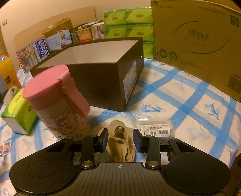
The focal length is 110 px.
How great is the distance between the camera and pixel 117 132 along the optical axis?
17.2 centimetres

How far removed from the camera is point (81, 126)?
0.659 feet

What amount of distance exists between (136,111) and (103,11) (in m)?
1.72

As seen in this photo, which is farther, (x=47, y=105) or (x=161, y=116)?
(x=161, y=116)

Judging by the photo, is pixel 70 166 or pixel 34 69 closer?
pixel 70 166

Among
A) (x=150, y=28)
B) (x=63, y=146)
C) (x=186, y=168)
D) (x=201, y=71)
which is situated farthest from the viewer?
(x=150, y=28)

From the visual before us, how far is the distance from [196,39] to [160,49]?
0.575 feet

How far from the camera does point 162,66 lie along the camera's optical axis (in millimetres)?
391

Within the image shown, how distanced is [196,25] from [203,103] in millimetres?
238

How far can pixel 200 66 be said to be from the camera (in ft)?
0.97

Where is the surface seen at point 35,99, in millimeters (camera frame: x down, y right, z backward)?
(-6, -116, -122)

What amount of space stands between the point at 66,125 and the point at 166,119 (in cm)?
19.5

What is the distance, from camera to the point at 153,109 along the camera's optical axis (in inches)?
9.89

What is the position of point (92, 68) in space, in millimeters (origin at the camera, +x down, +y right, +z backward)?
(-65, -51, -197)

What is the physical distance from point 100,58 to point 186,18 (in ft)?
1.22

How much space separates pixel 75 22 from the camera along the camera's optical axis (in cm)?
130.5

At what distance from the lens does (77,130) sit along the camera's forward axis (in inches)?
7.59

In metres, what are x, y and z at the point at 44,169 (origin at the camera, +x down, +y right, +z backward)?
(0.039, -0.045, -0.046)

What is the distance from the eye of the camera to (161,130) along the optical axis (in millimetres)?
173

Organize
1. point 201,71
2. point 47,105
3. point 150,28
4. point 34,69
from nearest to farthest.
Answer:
1. point 47,105
2. point 34,69
3. point 201,71
4. point 150,28

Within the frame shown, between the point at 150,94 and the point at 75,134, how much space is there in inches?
8.04

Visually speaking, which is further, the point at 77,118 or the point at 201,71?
the point at 201,71

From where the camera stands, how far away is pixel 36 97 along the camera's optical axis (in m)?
0.12
